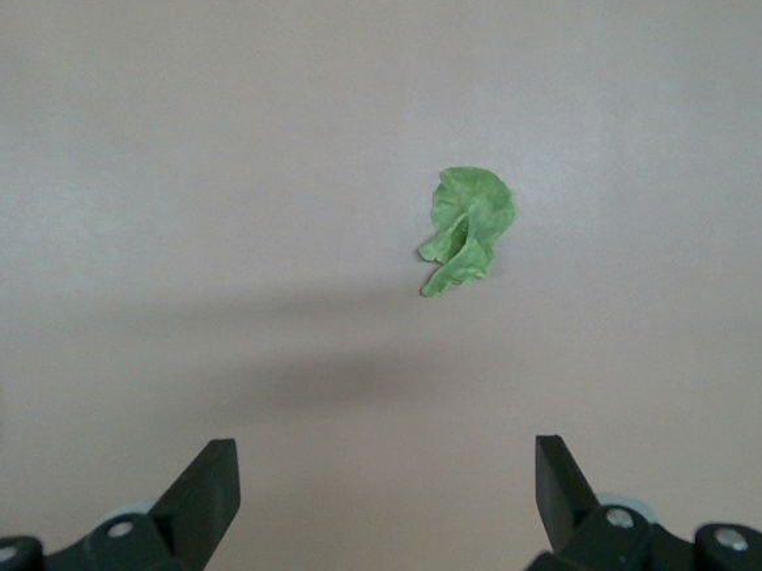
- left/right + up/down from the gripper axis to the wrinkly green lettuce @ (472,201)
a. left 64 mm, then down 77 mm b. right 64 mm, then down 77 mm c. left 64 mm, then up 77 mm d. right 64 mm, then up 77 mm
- d. right 64 mm, then up 77 mm
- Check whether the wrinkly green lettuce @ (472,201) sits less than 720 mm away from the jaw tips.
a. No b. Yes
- b. Yes
